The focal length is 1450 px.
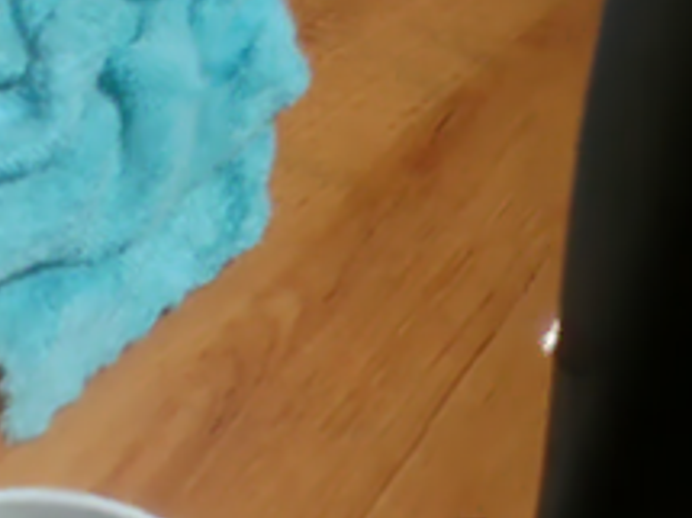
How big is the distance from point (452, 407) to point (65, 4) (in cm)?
21.0

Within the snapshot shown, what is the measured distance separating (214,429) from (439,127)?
18.6 cm

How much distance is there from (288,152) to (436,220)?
7.8 centimetres

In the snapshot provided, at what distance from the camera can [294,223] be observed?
504 mm

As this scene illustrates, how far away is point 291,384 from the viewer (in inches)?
18.89

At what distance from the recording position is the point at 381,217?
1.772 ft

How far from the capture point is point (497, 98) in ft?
2.033

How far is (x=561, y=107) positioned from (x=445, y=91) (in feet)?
0.271

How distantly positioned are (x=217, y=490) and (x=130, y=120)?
116 millimetres

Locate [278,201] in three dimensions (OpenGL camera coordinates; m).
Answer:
(-0.023, 0.020, -0.501)

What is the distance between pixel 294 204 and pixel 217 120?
0.197 ft

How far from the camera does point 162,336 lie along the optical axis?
44.7 cm

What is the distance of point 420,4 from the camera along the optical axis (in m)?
0.599

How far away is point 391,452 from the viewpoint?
0.505m

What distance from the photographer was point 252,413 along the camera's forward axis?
1.522 feet

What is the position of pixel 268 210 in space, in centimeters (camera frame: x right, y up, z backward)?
(-2.5, 1.6, -47.3)

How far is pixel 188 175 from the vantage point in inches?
17.61

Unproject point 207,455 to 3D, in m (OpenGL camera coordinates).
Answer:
(-0.042, -0.060, -0.446)
